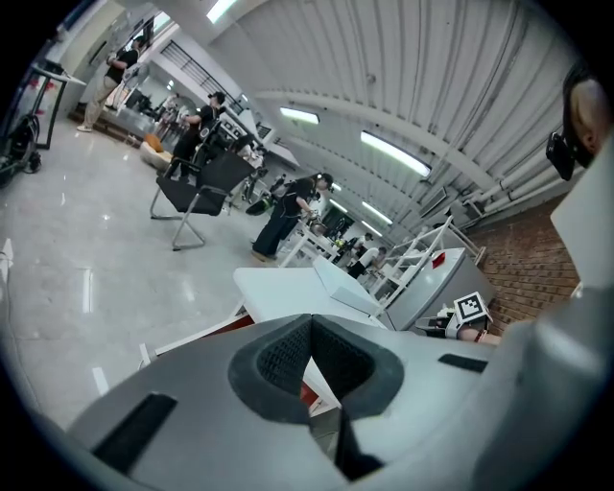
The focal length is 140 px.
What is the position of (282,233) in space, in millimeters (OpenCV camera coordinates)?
(-382, -136, 2029)

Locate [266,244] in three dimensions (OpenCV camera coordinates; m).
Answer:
(-0.616, 0.014, 2.015)

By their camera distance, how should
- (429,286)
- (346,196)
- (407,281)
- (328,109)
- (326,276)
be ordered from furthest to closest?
(346,196) > (328,109) > (407,281) > (429,286) > (326,276)

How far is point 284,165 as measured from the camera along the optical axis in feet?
17.809

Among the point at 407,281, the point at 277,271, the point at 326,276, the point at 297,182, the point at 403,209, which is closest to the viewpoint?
the point at 277,271

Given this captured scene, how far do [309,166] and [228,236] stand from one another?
14.326 feet

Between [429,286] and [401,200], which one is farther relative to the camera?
[401,200]

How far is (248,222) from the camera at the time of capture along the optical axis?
3.086m

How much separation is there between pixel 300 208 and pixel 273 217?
390mm

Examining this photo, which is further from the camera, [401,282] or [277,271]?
[401,282]

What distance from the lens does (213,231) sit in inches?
68.07

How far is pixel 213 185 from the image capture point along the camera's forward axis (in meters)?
1.163

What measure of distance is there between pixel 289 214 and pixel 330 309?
63.20 inches

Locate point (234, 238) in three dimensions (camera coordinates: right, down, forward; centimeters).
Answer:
(-112.0, -7.1, 202.9)

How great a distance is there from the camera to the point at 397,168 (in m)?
2.625

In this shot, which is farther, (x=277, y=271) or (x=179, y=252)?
(x=179, y=252)

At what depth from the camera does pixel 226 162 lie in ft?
4.112

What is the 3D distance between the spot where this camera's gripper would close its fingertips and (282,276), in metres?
0.313

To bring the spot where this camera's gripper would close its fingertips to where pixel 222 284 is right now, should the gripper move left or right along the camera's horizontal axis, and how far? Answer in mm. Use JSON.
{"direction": "left", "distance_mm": 785}

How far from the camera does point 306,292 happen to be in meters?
0.420

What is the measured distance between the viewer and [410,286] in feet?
4.373

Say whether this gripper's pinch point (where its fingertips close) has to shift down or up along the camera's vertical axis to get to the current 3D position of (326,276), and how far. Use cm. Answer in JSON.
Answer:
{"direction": "down", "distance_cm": 8.6}

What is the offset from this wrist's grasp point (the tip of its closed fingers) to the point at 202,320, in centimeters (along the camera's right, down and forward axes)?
(-70.0, 45.3, 64.2)

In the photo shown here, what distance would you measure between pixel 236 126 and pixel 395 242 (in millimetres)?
6011

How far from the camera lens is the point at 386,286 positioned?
225.6 cm

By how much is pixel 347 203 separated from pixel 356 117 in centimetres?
328.2

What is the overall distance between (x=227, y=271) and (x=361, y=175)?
4.157 metres
